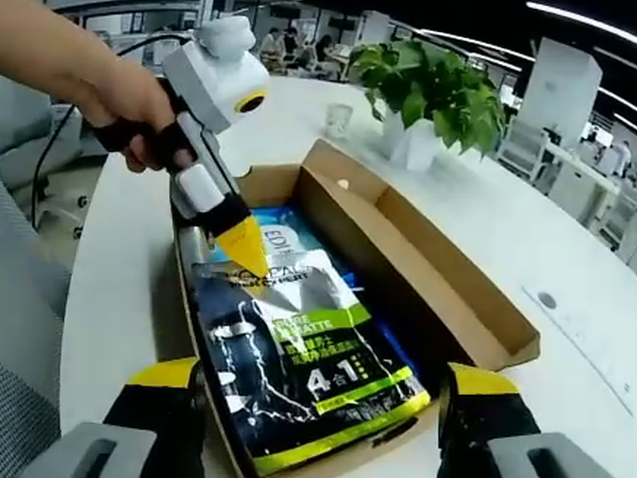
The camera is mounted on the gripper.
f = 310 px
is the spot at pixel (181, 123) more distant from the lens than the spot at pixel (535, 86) no
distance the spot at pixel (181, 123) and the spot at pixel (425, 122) ~57.2 centimetres
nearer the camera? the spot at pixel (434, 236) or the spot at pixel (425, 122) the spot at pixel (434, 236)
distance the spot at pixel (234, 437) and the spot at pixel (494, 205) ~69.8 centimetres
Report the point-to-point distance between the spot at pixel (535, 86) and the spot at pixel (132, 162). ~592.0 centimetres
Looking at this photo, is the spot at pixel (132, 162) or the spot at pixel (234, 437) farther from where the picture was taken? the spot at pixel (132, 162)
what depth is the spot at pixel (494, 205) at ~63.4 centimetres
